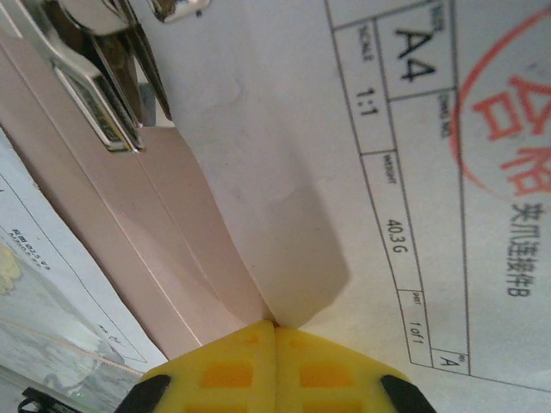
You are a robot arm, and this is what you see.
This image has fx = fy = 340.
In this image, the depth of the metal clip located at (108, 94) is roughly 5.4cm.
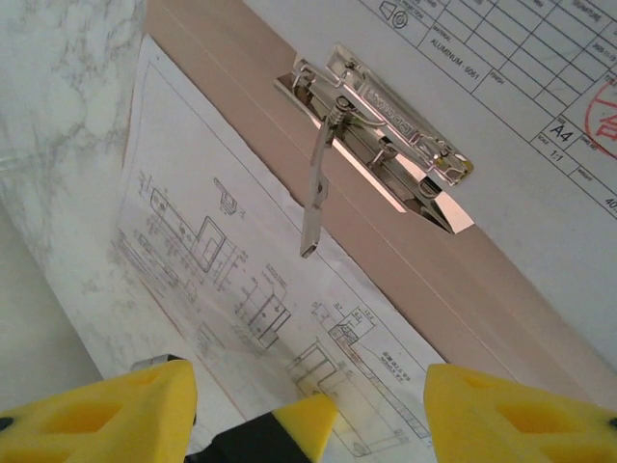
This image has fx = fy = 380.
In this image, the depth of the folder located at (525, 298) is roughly 13.7cm.
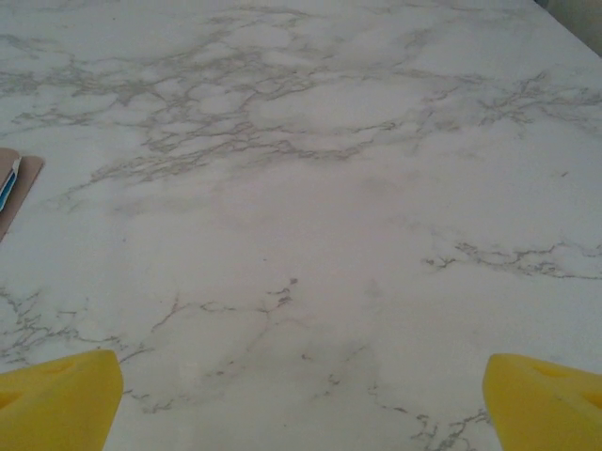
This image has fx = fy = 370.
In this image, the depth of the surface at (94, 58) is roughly 29.4cm.
